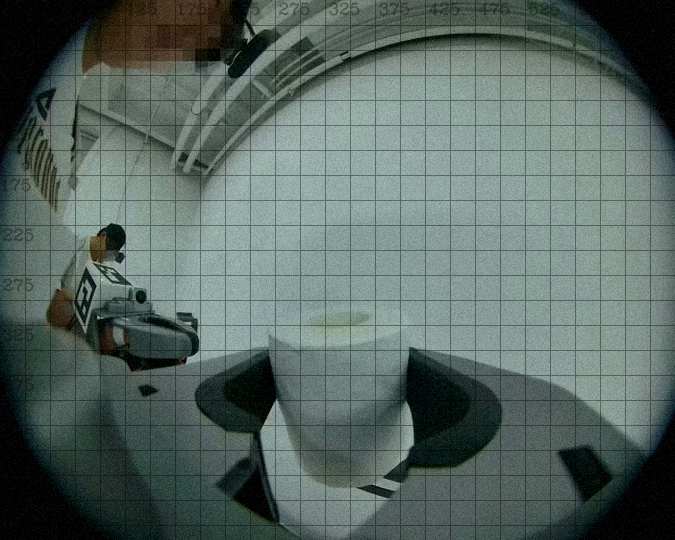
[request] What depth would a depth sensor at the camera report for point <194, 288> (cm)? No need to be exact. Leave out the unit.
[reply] 80
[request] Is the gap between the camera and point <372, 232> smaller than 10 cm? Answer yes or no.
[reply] no
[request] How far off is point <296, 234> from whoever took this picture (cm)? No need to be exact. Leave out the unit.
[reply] 40
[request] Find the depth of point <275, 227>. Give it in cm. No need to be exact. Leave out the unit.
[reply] 45
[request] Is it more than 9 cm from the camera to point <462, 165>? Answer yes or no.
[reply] yes
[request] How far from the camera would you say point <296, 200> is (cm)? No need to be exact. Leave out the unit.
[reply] 43
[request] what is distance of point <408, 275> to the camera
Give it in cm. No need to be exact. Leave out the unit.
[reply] 25
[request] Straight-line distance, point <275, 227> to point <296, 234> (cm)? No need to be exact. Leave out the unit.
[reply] 10
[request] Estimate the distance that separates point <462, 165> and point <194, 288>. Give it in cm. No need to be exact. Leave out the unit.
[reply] 133
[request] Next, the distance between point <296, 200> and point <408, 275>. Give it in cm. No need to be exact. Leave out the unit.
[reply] 36
